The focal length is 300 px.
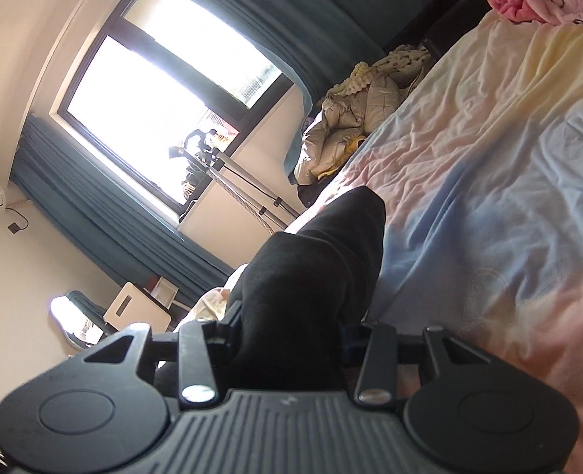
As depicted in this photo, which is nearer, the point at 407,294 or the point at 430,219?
the point at 407,294

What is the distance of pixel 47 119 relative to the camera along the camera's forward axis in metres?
1.586

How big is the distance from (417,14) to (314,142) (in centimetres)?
116.9

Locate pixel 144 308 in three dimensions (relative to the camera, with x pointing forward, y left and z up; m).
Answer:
(1.502, 0.819, -0.399)

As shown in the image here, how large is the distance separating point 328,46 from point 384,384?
5.763 feet

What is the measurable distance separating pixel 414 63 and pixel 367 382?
4.757 ft

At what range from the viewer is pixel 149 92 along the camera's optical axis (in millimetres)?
1737

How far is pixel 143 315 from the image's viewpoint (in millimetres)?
1469

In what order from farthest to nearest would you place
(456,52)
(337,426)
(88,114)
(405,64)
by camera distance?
(88,114), (405,64), (456,52), (337,426)

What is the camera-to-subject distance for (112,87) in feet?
5.565

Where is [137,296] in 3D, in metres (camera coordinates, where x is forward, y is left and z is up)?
(1.501, 0.865, -0.332)

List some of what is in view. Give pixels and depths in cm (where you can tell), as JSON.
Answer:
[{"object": "pastel bedsheet", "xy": [494, 178], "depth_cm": 28.5}, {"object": "crumpled beige jacket", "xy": [354, 114], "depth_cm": 118.8}, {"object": "bright window", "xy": [153, 111]}, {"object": "black trousers", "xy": [317, 275]}, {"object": "metal stand", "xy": [241, 170], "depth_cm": 144.4}]

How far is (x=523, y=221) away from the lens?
0.708ft

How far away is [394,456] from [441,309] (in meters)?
0.234

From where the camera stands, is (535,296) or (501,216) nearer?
(535,296)

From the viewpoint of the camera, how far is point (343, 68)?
147.3 cm

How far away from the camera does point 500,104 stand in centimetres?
35.3

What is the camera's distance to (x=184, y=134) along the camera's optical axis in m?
1.901
